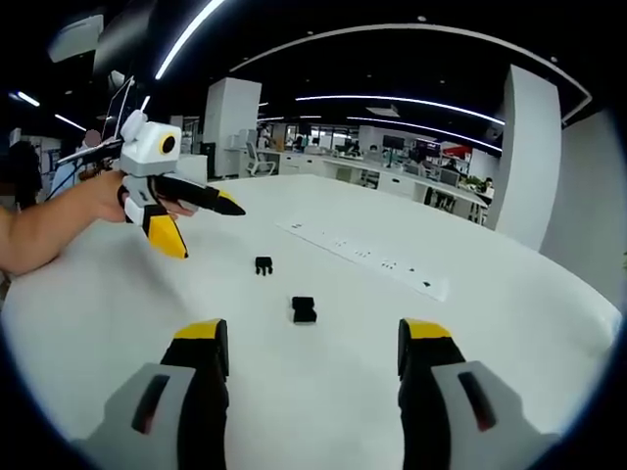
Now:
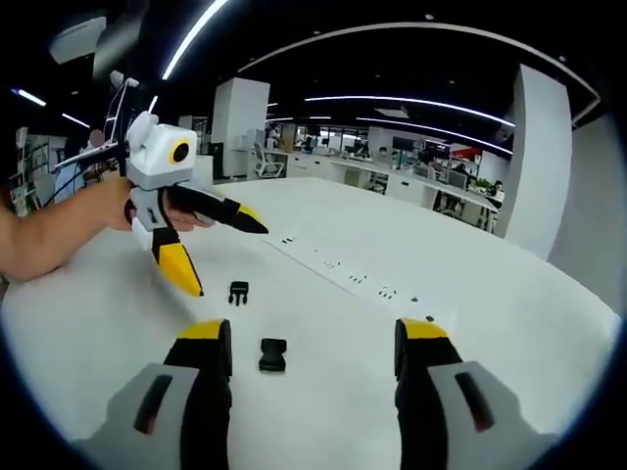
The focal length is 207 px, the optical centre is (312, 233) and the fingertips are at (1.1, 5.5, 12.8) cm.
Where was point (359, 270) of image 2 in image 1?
[363, 247]
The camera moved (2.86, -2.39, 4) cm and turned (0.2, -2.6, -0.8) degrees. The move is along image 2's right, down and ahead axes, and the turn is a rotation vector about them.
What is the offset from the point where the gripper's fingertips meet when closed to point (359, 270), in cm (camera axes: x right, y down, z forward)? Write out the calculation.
Same point in image 1: (363, 247)
Lens distortion: small
With the camera's turn undone = (363, 247) rotated by (-0.2, 2.6, 0.8) degrees = (373, 249)
Disparity in y = 249 - 270 = -21 px
Pixels from centre = 249 - 233 = 16 px
Depth = (focal length * move down - pixels from centre * move ahead) / disparity = (207 * (-2.39) - 16 * 4) / (-21) = (-494.73 - 64) / (-21) = -558.73 / (-21) = 26.6 cm
Right of the camera ~ 6.1 cm
Down from the camera ~ 5.0 cm
Offset = (right, down, depth) - fingertips = (6.1, 5.0, 26.6) - (1.1, 5.5, 12.8) = (5.0, -0.5, 13.8) cm
Is that point where the fingertips would close? no
